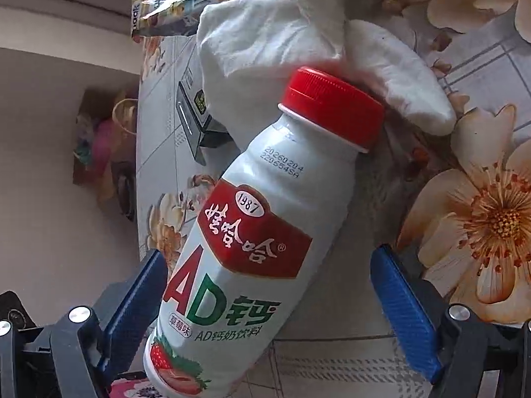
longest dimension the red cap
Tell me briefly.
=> close to 3.8 centimeters
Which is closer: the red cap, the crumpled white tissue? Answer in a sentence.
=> That would be the red cap.
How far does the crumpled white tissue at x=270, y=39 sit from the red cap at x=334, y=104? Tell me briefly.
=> roughly 5.2 centimeters
